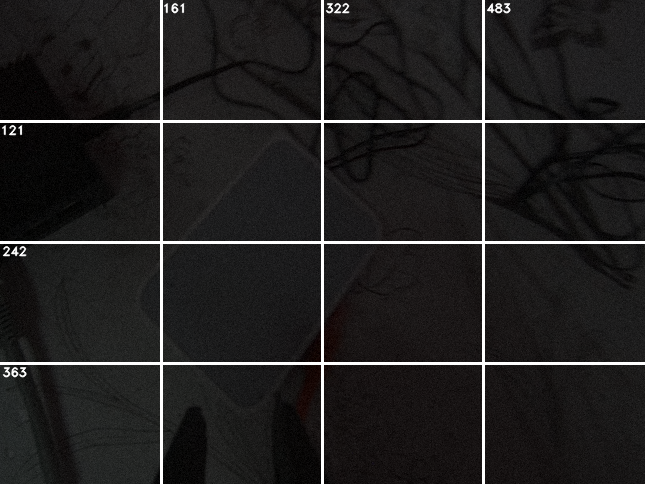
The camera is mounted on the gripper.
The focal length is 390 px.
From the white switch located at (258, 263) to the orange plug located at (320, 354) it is 4.9 centimetres.
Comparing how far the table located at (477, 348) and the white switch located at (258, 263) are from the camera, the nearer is the white switch.
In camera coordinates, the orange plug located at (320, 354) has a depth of 19.0 centimetres.
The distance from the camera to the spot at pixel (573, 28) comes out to 29.7 centimetres.
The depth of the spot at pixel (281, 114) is 21.3 centimetres.
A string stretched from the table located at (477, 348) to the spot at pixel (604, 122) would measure 16.7 centimetres.
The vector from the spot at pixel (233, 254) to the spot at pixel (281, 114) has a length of 8.4 centimetres.
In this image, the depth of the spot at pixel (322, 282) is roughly 18.2 centimetres.
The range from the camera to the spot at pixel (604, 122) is 28.8 centimetres.
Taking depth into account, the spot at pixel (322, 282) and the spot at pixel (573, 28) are 25.3 centimetres apart.
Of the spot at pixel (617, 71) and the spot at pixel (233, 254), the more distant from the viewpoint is the spot at pixel (617, 71).
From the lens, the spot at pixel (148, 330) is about 17.2 centimetres away.
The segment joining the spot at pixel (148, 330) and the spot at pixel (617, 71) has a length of 33.3 centimetres.
